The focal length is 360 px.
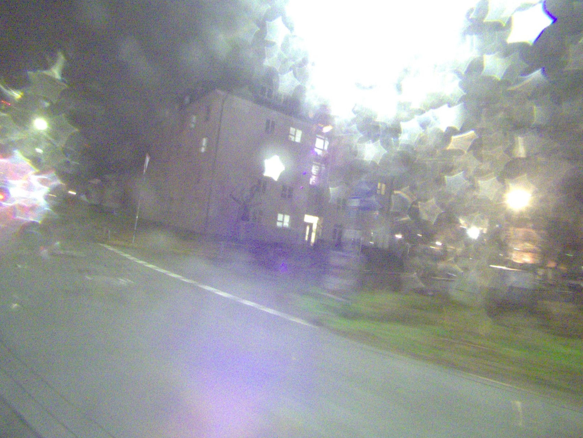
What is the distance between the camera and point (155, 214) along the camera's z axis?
43.0 meters

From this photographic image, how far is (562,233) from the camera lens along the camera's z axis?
64.8 metres

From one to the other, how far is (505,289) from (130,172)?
211ft

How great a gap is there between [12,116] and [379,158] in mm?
38961

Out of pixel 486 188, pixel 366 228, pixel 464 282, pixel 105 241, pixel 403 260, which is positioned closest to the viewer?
pixel 486 188

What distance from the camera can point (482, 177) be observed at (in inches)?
356

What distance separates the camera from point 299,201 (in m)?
35.5

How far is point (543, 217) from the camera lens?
62211 mm

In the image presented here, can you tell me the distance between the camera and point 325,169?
3816 cm

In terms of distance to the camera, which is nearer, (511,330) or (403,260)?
(511,330)

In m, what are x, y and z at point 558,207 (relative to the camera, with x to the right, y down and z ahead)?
(43.40, -1.84, 59.19)

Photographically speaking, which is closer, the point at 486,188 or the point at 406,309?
the point at 486,188

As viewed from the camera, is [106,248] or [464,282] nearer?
[464,282]

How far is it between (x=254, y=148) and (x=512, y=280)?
24.6 m

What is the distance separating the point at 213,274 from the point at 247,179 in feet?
74.6

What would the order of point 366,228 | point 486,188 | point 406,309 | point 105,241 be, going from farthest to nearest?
point 366,228
point 105,241
point 406,309
point 486,188

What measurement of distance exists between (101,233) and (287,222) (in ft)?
65.7

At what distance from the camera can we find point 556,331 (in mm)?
8372

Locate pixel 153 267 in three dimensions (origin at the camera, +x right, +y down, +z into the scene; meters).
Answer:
(-3.73, 1.27, 9.65)

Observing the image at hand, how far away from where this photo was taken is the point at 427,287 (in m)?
17.7

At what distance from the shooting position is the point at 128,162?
68.7m

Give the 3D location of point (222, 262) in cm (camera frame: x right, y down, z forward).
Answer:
(-263, 160, 1362)

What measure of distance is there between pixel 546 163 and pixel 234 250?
49.4ft
